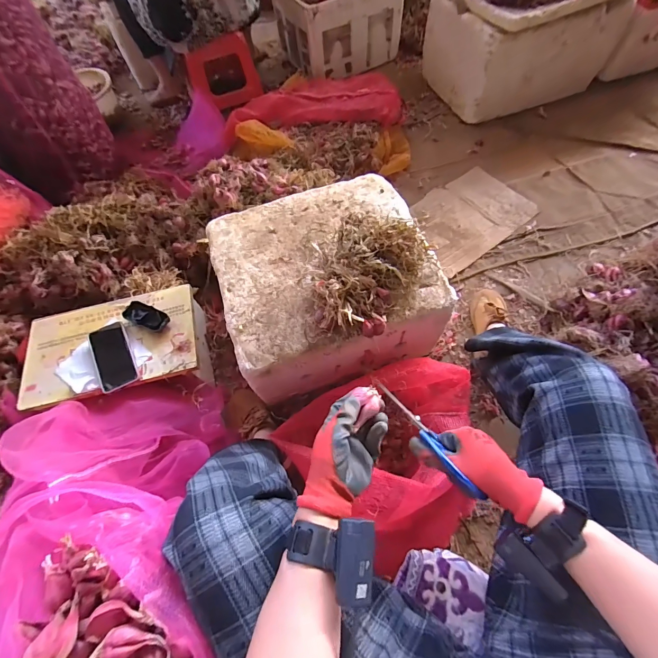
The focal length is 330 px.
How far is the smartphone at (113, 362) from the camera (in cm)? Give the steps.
Edge pixels: (104, 326), (121, 388)
Physical size across the line of sight: about 14.1 cm
Size in pixels = sqrt((121 - 104)^2 + (388 - 326)^2) = 64 px
Distance from the camera = focal length * physical size / size in pixels = 330 * 14.1 / 64 = 72.7 cm
